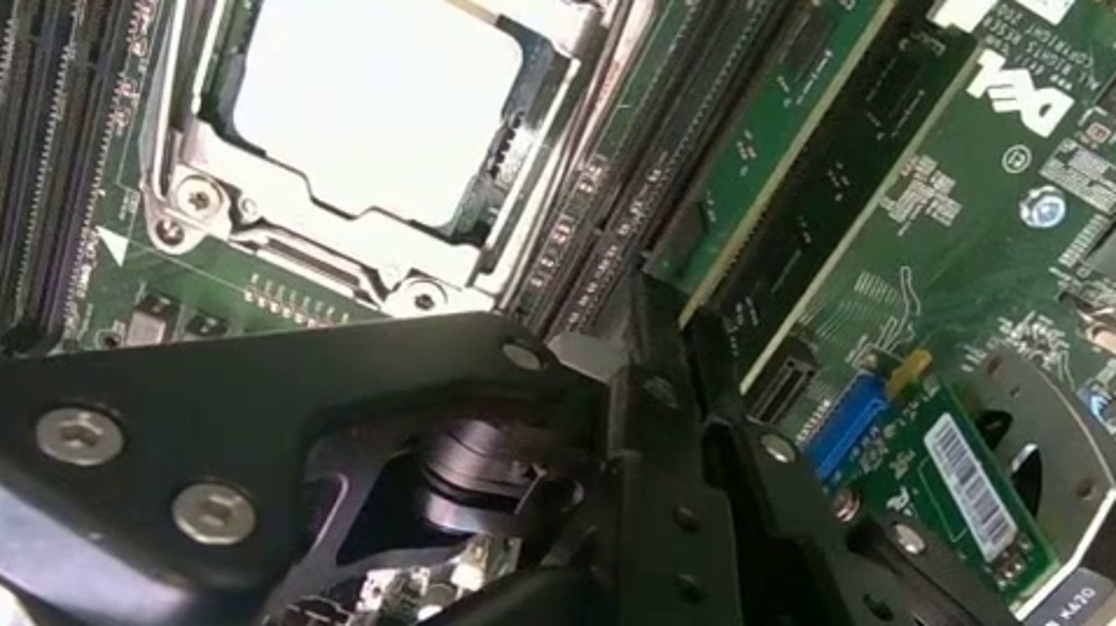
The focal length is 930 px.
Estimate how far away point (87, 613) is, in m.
0.070
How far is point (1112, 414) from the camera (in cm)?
19.8
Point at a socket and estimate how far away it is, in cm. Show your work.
Location: (388, 75)
Edges: (188, 38), (613, 102)
Apparent size = sqrt((613 - 188)^2 + (102 - 38)^2) = 430 px
Real size: about 7.6 cm
Depth = focal length * real size / apparent size = 930 * 7.6 / 430 = 16.4 cm
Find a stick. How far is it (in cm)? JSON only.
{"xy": [787, 120], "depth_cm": 15.4}
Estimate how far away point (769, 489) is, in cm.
12.0
